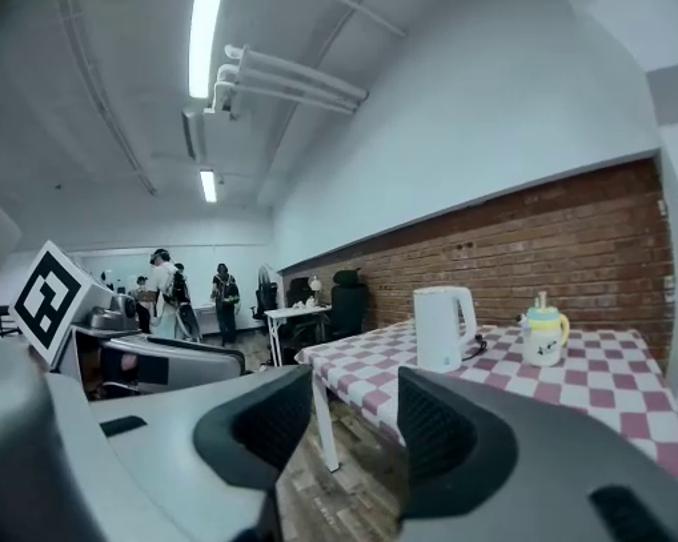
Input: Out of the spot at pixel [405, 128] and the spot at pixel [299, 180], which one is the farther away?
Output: spot at pixel [299, 180]
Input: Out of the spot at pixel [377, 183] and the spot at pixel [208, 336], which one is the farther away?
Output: spot at pixel [208, 336]
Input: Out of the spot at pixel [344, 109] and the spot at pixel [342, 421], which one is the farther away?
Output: spot at pixel [344, 109]
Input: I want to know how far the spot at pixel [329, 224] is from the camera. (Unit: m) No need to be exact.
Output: 2.3
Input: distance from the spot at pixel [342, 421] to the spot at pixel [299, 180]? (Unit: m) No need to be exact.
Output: 3.2
